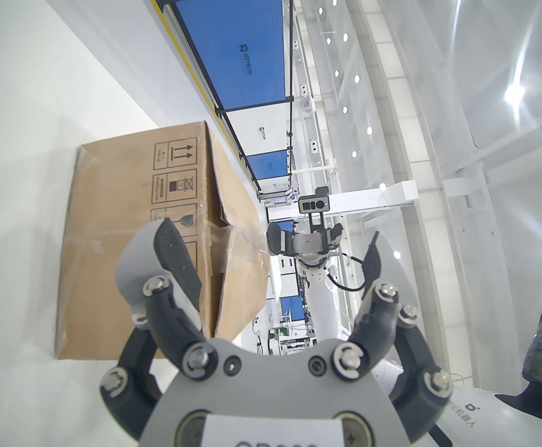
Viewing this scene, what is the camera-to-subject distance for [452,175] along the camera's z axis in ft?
13.433

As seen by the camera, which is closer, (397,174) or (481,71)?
(481,71)

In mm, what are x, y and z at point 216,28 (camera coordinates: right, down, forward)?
(-559, -1832, 1793)

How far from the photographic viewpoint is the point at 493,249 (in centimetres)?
341.6

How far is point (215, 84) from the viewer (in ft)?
7.818

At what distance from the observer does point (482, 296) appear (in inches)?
145.70

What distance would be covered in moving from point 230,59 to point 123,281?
275.0cm

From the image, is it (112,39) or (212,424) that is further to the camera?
(112,39)

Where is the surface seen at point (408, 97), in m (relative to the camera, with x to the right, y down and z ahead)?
(3.224, -3.083, 4.720)

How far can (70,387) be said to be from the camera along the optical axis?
7.18 inches

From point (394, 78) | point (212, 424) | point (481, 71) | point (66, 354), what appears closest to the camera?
point (212, 424)

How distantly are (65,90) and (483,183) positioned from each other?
207.66 inches

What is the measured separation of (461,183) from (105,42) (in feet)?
18.185

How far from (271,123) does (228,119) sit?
67.2cm

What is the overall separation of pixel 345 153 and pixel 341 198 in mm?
2133

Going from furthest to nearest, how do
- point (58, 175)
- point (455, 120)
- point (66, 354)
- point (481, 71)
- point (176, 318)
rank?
point (455, 120), point (481, 71), point (58, 175), point (66, 354), point (176, 318)

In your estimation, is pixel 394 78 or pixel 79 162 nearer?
pixel 79 162

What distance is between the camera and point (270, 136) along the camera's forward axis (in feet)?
11.410

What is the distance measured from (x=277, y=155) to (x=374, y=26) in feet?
15.349

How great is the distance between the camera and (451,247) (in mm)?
4206

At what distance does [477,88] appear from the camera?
3150 millimetres

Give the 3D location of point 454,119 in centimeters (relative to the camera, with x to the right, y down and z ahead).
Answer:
(355.4, -207.8, 378.2)

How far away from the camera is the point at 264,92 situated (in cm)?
259.5
